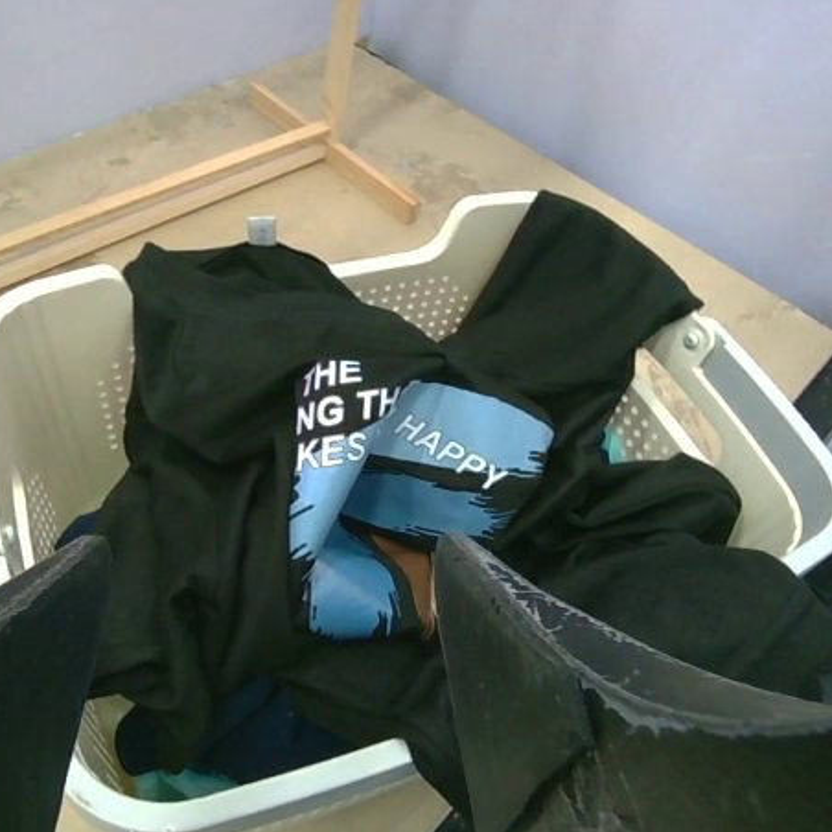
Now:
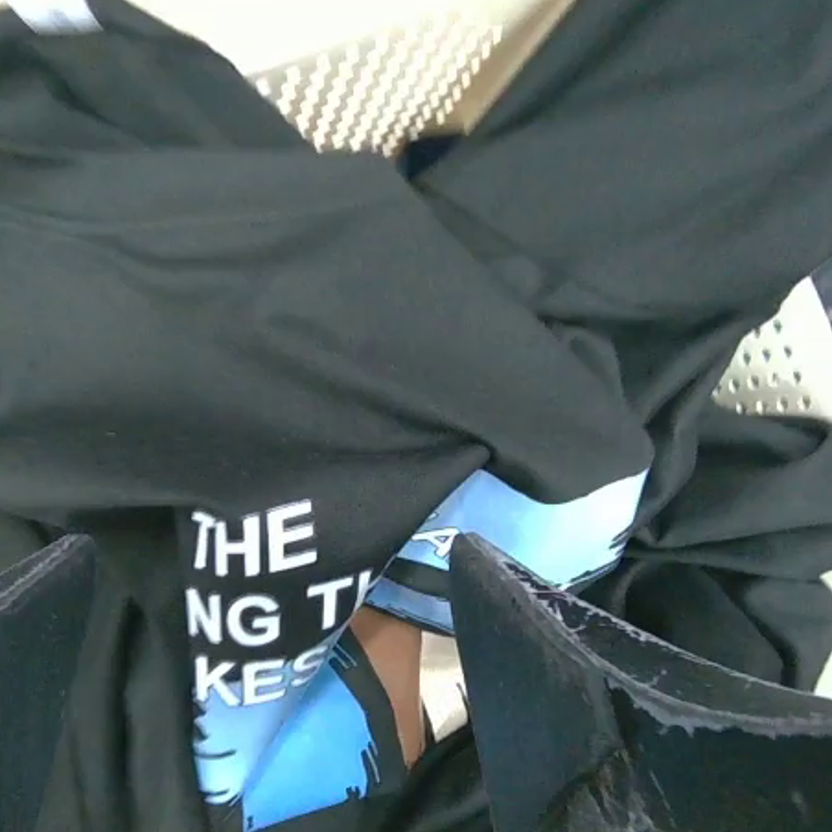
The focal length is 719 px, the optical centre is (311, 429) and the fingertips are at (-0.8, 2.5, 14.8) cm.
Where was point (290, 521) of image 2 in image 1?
[349, 365]
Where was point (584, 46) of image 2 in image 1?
[505, 281]
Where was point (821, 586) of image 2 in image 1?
[691, 536]
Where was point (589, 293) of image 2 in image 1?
[519, 380]
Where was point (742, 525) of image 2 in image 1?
[633, 500]
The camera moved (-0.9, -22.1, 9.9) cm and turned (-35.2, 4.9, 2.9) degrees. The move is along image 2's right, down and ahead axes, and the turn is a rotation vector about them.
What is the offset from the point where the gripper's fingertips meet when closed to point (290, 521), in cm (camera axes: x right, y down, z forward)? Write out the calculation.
Same point in image 1: (349, 365)
Lens distortion: small
Without the rotation = (349, 365) rotated by (35.2, -4.9, -2.9) degrees = (269, -181)
Shift in y = -181 - 521 = -702 px
Pixels from centre = -181 - 429 = -610 px
Depth = (focal length * move down - pixels from centre * move ahead) / shift = (719 * (-22.1) - (-610) * 9.9) / (-702) = (-15889.9 - (-6039)) / (-702) = -9850.9 / (-702) = 14.0 cm
Right of the camera = (x - centre x) * depth / focal length = (290 - 311) * 14.0 / 719 = -0.4 cm
Down from the camera = (y - centre y) * depth / focal length = (521 - 429) * 14.0 / 719 = 1.8 cm
From the fingertips = (right, down, depth) - fingertips = (-0.4, 1.8, 14.0) - (-0.8, 2.5, 14.8) = (0.4, -0.7, -0.8) cm
Is that point where the fingertips would close? maybe
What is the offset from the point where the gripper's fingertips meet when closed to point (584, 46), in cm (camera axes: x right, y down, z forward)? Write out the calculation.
Same point in image 1: (505, 281)
Lens distortion: small
Without the rotation = (505, 281) rotated by (35.2, -4.9, -2.9) degrees = (481, -339)
Shift in y = -339 - 46 = -385 px
Pixels from centre = -339 - 429 = -768 px
Depth = (focal length * move down - pixels from centre * move ahead) / shift = (719 * (-22.1) - (-768) * 9.9) / (-385) = (-15889.9 - (-7603.2)) / (-385) = -8286.7 / (-385) = 21.5 cm
Right of the camera ~ 8.3 cm
Down from the camera ~ -11.6 cm
From the fingertips = (right, down, depth) - fingertips = (8.3, -11.6, 21.5) - (-0.8, 2.5, 14.8) = (9.1, -14.1, 6.7) cm
Is that point where the fingertips would close? no
